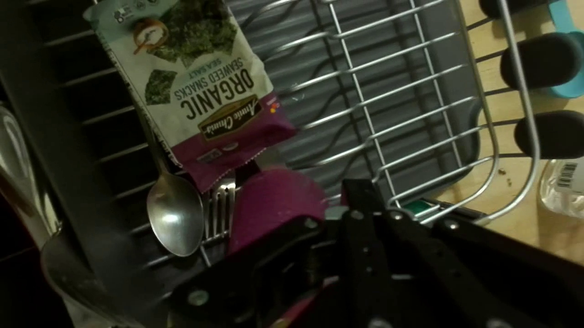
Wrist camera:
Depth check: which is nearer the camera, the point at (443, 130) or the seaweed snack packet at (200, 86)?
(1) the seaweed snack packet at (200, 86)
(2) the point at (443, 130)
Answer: 1
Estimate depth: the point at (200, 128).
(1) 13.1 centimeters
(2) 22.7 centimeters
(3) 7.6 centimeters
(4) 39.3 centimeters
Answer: 2
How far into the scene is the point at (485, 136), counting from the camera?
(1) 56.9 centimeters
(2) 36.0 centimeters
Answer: 2
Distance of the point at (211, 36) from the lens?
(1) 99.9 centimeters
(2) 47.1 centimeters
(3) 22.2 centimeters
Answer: 3
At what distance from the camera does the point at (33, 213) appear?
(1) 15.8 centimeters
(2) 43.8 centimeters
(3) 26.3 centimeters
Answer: 1
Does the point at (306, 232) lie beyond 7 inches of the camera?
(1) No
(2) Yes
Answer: 1
